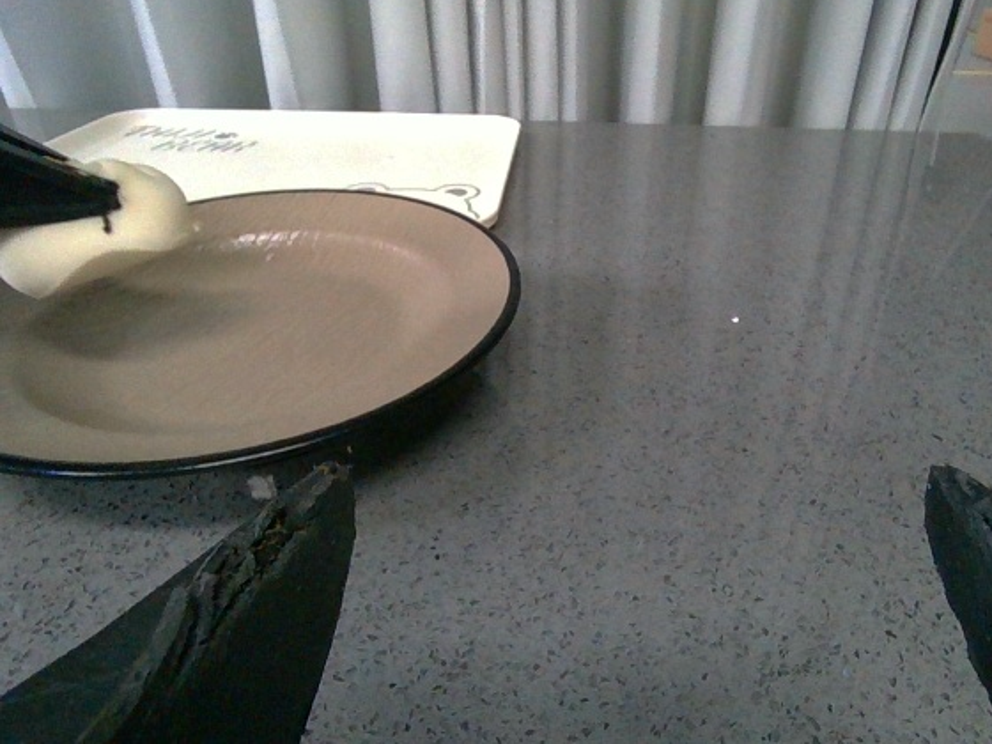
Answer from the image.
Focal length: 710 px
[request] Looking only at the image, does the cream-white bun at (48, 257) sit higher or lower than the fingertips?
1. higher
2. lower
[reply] 1
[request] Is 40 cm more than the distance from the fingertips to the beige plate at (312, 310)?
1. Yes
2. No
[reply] 1
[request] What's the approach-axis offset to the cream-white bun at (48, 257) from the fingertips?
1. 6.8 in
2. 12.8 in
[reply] 1
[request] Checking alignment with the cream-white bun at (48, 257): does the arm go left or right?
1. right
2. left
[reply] 2
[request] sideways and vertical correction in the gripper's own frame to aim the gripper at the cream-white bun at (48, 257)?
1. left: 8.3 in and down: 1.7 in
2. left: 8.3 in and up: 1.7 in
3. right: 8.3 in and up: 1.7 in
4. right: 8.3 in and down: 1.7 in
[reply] 1
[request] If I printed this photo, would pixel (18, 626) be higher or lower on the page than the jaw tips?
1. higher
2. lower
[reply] 2
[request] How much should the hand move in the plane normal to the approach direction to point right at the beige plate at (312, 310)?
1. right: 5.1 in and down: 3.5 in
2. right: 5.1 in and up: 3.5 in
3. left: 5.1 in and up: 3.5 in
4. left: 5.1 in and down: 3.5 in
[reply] 4
